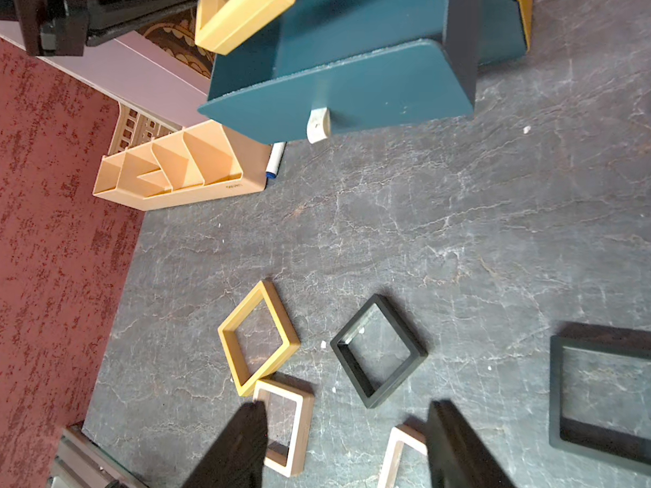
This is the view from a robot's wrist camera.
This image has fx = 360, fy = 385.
Tell me the depth offset from point column 359, row 316 to point column 203, row 320. Report lengths in m. Just the number.

0.167

Tell me the depth offset from point column 512, row 77 to the file rack at column 178, row 170. Report lengths in m. Just the number.

0.240

Tell me the depth offset from point column 596, row 144 to point column 296, row 400. Report lengths in m. Just the number.

0.095

Please report the distance between the lens and point column 535, row 471. Report lengths in m. Just the number.

0.267

